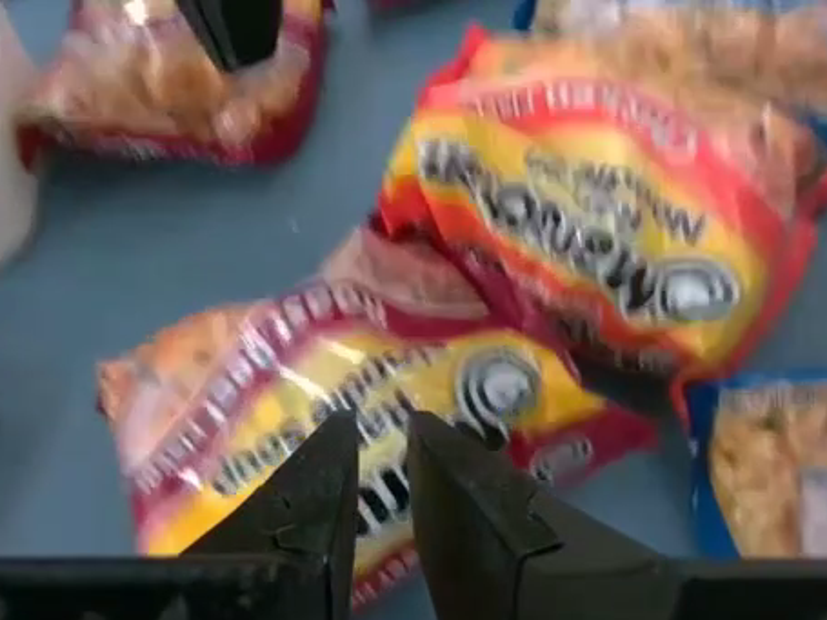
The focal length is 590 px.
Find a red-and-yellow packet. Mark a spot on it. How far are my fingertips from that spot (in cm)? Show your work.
Where the fingertips would meet: pixel (383, 435), depth: about 11.0 cm
Red-and-yellow packet: pixel (587, 170), depth: about 15.9 cm
Forward = object depth - fingertip depth = 15.9 - 11.0 = 4.9 cm
Right of the fingertips: about 6.0 cm
Down from the fingertips: about -6.3 cm
Distance = sqrt(forward^2 + right^2 + down^2) = sqrt(4.9^2 + 6.0^2 + (-6.3)^2) = 10.0 cm
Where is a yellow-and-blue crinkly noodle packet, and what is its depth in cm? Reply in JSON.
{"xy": [809, 53], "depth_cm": 19.5}
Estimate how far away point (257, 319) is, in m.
0.156
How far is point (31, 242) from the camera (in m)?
0.254
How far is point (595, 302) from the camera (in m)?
0.153
